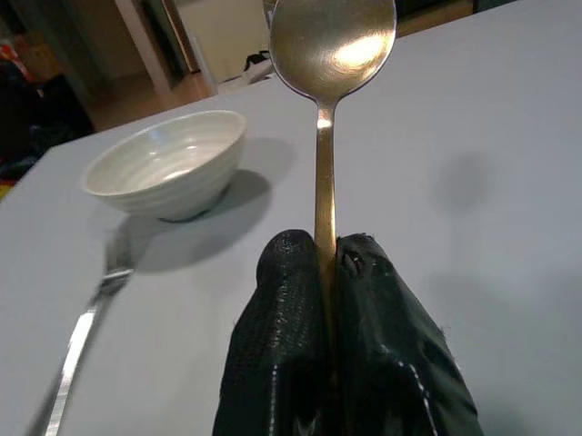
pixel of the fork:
(81, 334)
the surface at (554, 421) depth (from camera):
16.1 cm
